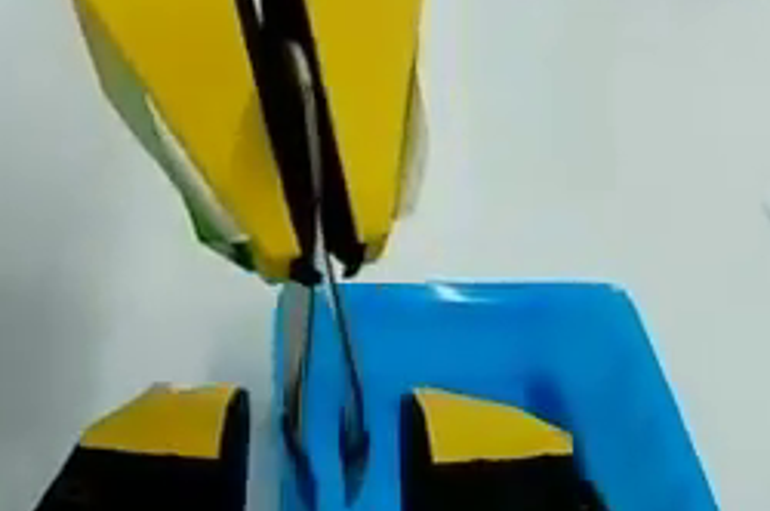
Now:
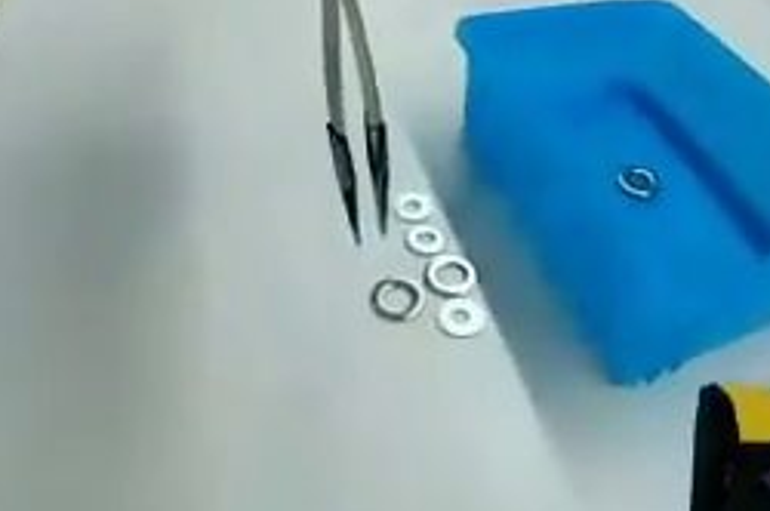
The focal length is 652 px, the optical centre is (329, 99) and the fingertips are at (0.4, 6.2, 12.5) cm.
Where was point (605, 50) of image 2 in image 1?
[527, 336]
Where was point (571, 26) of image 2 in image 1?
[498, 309]
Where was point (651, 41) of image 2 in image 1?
[582, 339]
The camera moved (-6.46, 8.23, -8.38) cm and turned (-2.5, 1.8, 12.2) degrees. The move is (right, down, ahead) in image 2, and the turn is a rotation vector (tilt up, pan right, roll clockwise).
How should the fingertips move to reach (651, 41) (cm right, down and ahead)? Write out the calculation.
In image 1: (582, 339)
Lens distortion: too large to triangulate
Estimated depth ≈ 29.7 cm
Right of the camera ≈ 16.1 cm
Down from the camera ≈ -2.9 cm
Offset = (right, down, depth) - fingertips = (16.1, -2.9, 29.7) - (0.4, 6.2, 12.5) = (15.7, -9.1, 17.2) cm
Would the fingertips close on that exact spot? no
